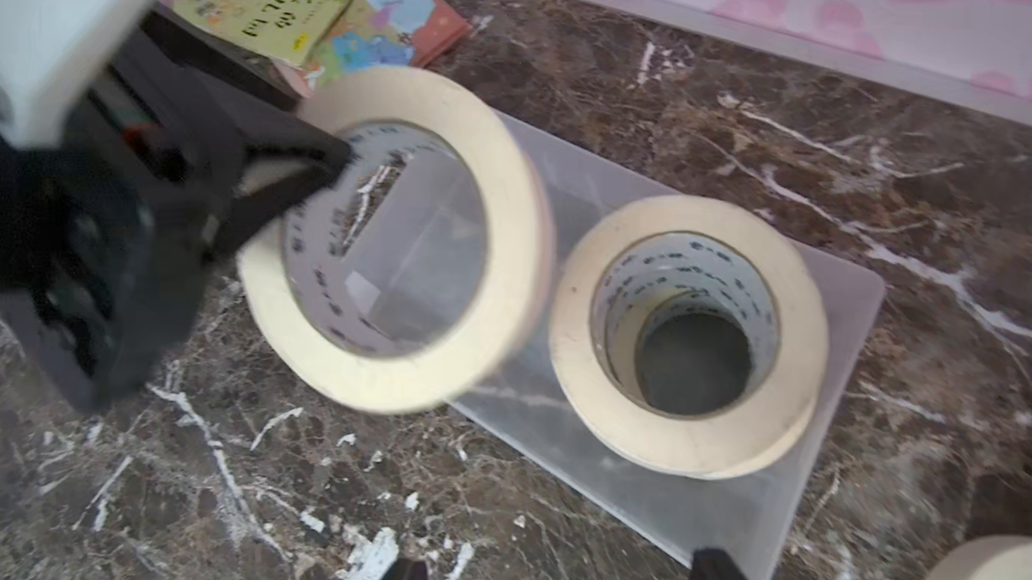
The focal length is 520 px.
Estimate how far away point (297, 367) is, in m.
0.187
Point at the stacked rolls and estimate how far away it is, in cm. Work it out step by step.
Position in the image: (800, 344)
Edges: (657, 472), (722, 201)
Apparent size = sqrt((722 - 657)^2 + (472 - 201)^2) = 279 px
Real size ≈ 11.7 cm
Depth = focal length * real size / apparent size = 520 * 11.7 / 279 = 21.8 cm
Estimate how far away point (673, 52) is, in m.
0.411
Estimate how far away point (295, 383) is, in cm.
36.7
